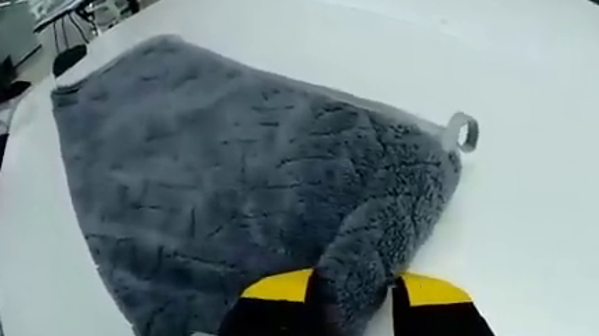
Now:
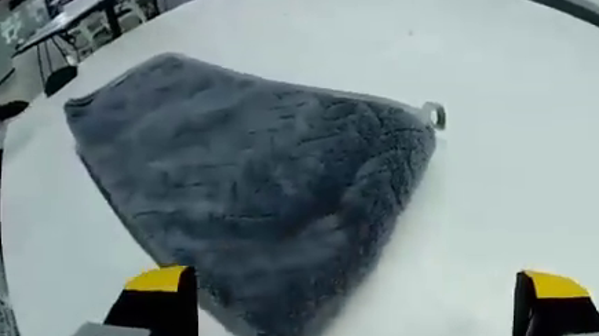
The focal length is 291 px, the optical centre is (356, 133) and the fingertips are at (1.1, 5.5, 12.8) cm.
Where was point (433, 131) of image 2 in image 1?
[458, 159]
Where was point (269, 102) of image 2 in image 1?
[252, 102]
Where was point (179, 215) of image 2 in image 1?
[128, 244]
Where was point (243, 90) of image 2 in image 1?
[228, 83]
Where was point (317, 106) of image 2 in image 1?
[306, 112]
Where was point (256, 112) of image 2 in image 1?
[235, 114]
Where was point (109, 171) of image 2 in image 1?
[73, 176]
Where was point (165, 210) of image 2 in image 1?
[116, 235]
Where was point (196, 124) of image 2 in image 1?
[170, 126]
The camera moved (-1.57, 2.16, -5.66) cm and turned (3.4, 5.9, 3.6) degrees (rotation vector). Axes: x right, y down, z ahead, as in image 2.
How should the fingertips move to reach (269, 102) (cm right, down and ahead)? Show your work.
Same point in image 1: (252, 102)
Lens distortion: small
Without the rotation = (252, 102) rotated by (-3.4, -5.9, -3.6) degrees = (216, 126)
Shift in x = 216 − 269 = -53 px
Pixels from centre = 216 − 356 = -140 px
Depth = (focal length × move right − pixels from centre × move ahead) / shift = (291 × (-1.57) − (-140) × (-5.66)) / (-53) = (-456.87 − 792.4) / (-53) = -1249.27 / (-53) = 23.6 cm
Right of the camera ≈ -7.3 cm
Down from the camera ≈ -2.6 cm
From the fingertips = (right, down, depth) − fingertips = (-7.3, -2.6, 23.6) − (1.1, 5.5, 12.8) = (-8.4, -8.1, 10.8) cm
Would closing now pinch that exact spot? no
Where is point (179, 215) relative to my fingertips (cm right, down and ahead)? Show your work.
Same point in image 1: (128, 244)
Lens distortion: too large to triangulate
Estimated depth ≈ 15.2 cm
Right of the camera ≈ -11.0 cm
Down from the camera ≈ 5.1 cm
From the fingertips = (right, down, depth) − fingertips = (-11.0, 5.1, 15.2) − (1.1, 5.5, 12.8) = (-12.1, -0.4, 2.4) cm
Would closing now pinch that exact spot? no
